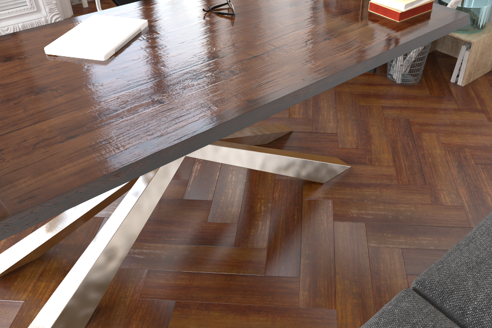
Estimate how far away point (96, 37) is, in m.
1.738
